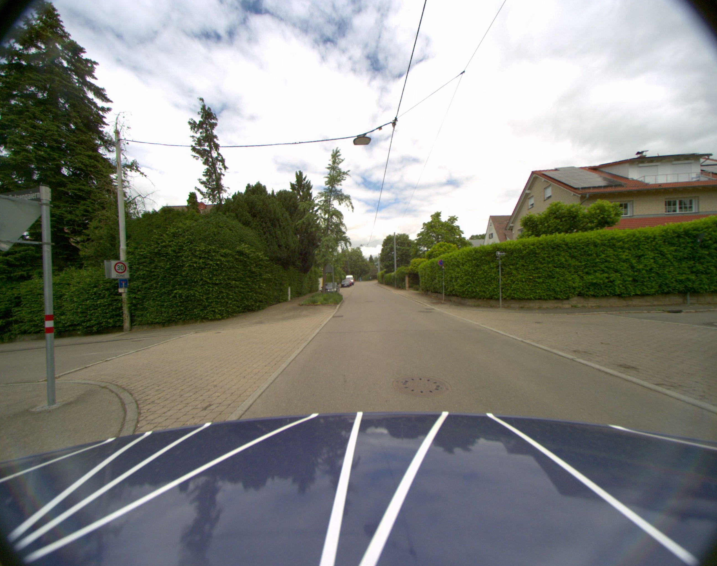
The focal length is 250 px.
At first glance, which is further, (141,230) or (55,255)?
(55,255)

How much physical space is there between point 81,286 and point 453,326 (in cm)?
1663

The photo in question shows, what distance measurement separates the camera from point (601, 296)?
36.6 ft

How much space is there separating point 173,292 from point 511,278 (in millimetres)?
16266

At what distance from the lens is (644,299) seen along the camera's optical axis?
36.2ft

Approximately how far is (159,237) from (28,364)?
630 cm

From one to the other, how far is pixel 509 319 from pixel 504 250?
4174mm

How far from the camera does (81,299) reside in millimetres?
11844

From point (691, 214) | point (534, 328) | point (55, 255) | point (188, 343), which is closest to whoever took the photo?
point (534, 328)

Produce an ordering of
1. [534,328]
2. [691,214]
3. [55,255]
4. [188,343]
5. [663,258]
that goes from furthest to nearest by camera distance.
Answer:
[691,214] > [55,255] > [663,258] > [188,343] > [534,328]

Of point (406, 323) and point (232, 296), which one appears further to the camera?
point (232, 296)

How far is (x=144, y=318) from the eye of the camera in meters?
12.2

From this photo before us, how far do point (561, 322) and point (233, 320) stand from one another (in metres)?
14.5

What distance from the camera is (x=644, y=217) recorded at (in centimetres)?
1902

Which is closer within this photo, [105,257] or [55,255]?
[105,257]

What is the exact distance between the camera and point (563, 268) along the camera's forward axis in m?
11.3

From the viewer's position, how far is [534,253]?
454 inches

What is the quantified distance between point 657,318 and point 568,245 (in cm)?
396

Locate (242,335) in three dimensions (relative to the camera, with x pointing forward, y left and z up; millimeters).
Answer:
(9519, 4369, -1994)

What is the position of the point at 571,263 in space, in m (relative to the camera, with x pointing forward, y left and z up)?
(11.21, -9.49, 0.84)

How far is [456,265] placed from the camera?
15.0m

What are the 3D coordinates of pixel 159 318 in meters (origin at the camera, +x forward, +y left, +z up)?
(12.14, 9.49, -1.71)

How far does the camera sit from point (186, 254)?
12.3 metres
